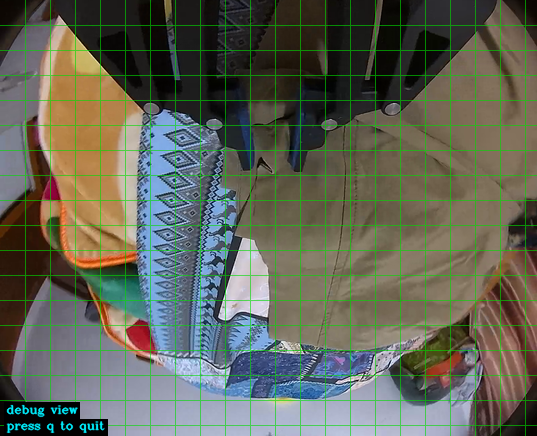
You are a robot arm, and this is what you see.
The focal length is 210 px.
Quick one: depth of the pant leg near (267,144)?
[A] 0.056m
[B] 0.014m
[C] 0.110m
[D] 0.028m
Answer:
[C]
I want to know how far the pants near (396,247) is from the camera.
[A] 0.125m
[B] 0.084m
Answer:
[A]
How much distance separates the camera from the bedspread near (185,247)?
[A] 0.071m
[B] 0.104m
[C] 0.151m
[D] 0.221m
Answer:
[C]
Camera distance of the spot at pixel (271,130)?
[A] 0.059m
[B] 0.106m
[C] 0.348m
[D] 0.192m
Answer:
[B]
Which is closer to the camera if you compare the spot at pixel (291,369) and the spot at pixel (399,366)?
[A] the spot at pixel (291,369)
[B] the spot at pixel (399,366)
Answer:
[A]
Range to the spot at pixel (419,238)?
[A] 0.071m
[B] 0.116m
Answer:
[B]
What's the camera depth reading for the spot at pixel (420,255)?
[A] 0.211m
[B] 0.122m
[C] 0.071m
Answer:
[B]
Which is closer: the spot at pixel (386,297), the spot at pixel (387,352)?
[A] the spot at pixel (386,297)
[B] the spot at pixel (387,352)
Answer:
[A]
